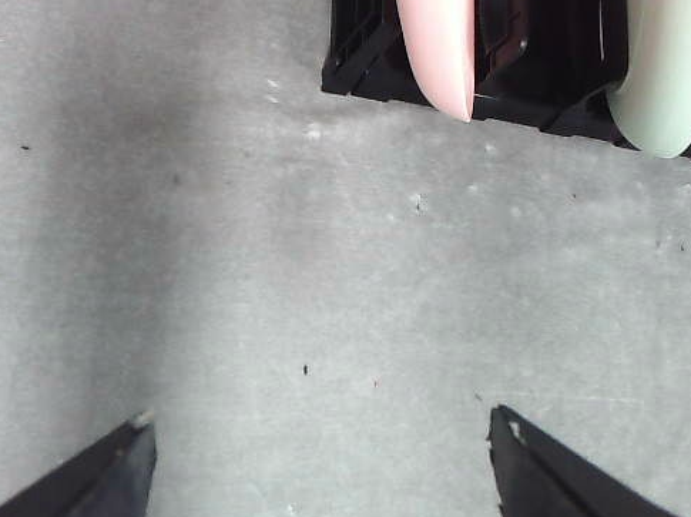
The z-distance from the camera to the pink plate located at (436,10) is 280 millimeters.
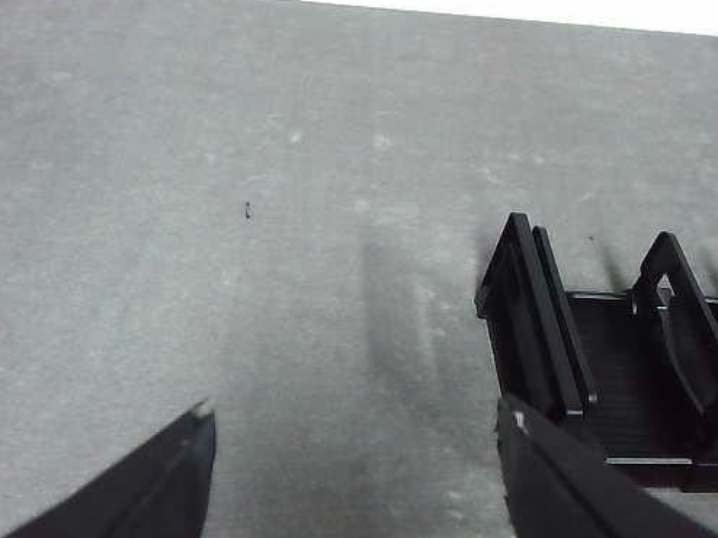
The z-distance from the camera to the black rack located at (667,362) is 365 millimeters.
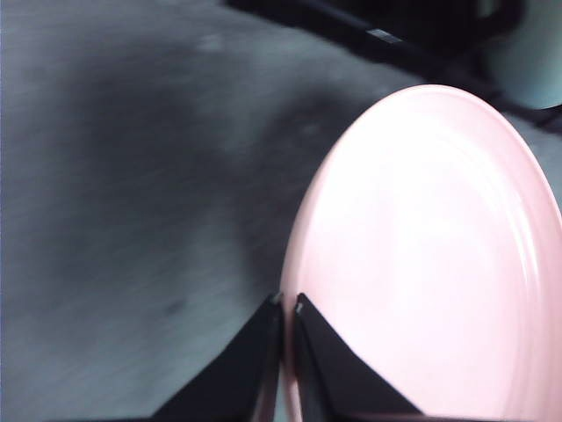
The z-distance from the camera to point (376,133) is 167 millimeters.
